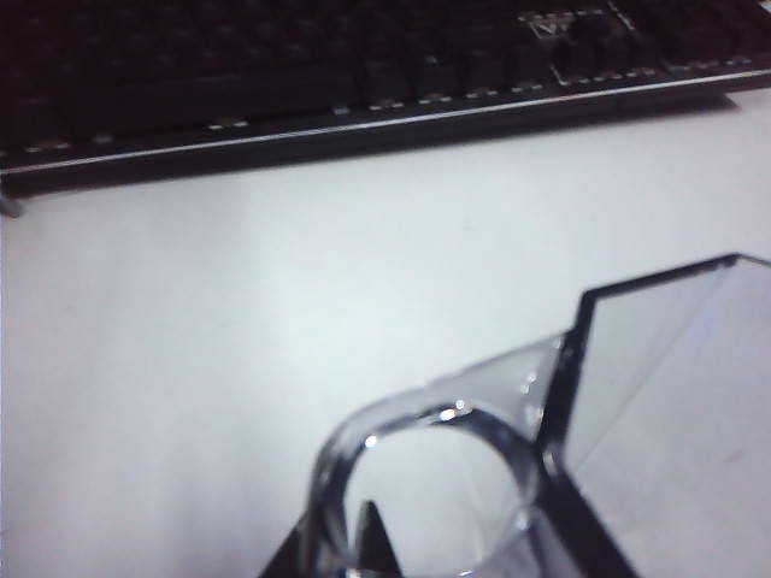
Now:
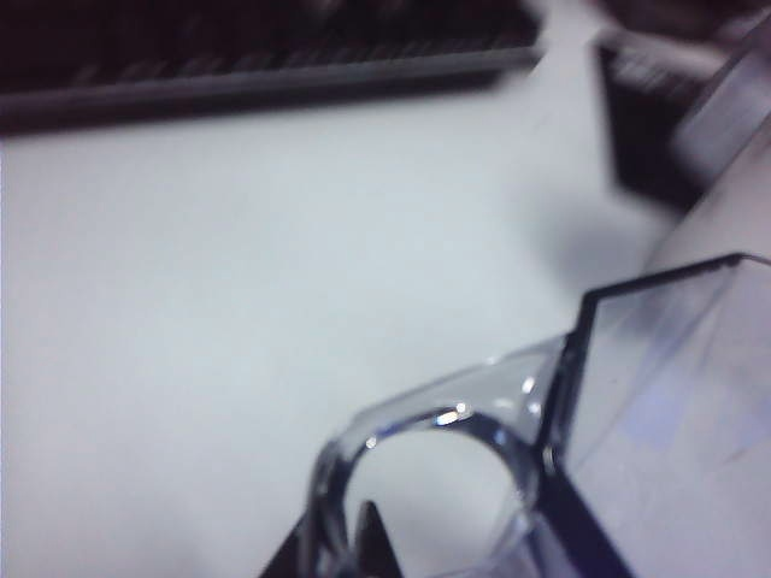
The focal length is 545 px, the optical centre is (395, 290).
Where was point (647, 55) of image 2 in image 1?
out of view
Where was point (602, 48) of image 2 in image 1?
out of view
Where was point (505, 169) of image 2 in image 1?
[752, 181]
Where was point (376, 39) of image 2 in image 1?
[610, 49]
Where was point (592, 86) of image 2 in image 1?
out of view
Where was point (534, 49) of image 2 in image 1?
out of view
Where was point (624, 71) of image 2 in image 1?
out of view
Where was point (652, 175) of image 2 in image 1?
out of view
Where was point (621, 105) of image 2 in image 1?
out of view
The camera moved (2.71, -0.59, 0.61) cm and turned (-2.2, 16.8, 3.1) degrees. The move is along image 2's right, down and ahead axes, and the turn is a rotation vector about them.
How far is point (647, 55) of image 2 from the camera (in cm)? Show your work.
Match in image 1: out of view, so can't triangulate
Estimated depth: about 46.2 cm
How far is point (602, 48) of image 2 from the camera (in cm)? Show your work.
Match in image 1: out of view, so can't triangulate
Estimated depth: about 45.1 cm
